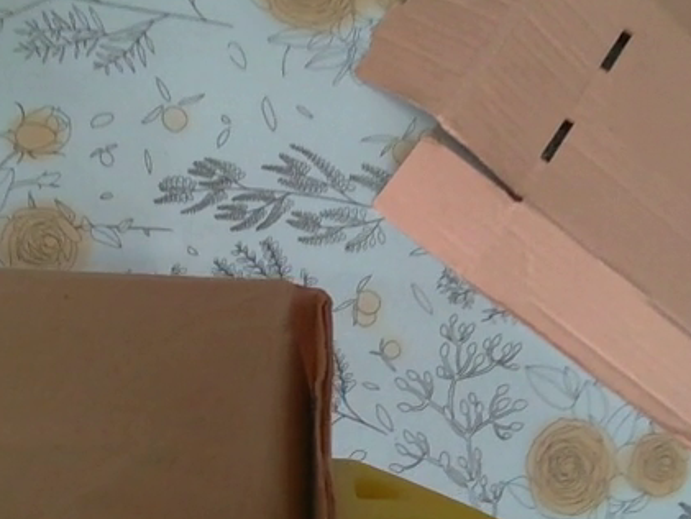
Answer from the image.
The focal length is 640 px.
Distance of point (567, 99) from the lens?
Estimated at 0.254 m.
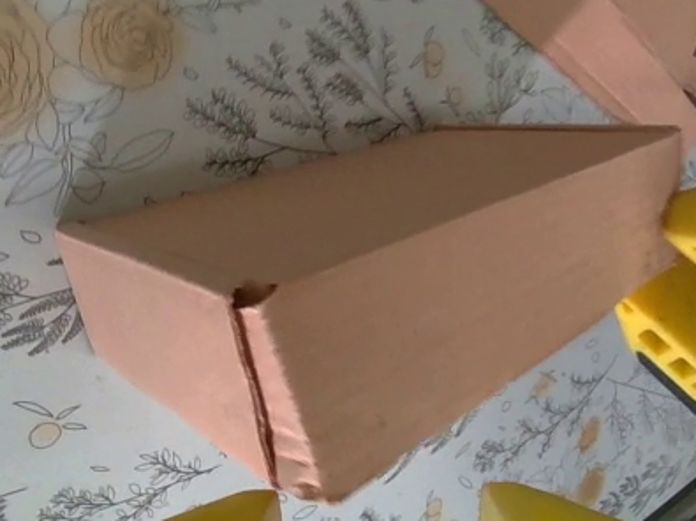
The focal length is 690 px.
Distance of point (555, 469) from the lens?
Estimated at 0.380 m.
